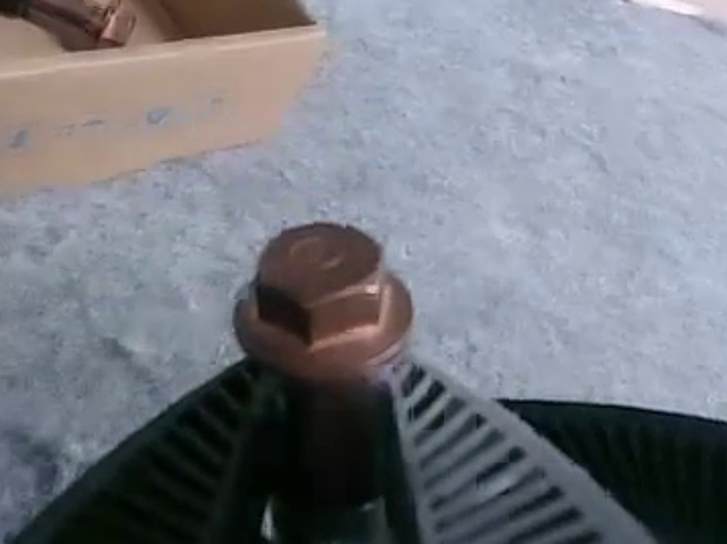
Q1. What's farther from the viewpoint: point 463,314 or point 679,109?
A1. Point 679,109 is further away.

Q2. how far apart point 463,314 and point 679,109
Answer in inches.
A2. They're about 11.4 inches apart.

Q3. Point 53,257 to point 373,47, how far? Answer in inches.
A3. I get 8.0 inches.

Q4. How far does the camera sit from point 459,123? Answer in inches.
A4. It's about 15.8 inches away.

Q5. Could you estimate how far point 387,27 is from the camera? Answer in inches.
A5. About 16.7 inches.

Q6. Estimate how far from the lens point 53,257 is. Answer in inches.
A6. Somewhere near 9.7 inches.

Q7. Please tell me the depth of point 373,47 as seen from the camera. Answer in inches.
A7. Looks like 15.9 inches.

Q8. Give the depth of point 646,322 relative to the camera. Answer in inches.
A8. Close to 14.7 inches.

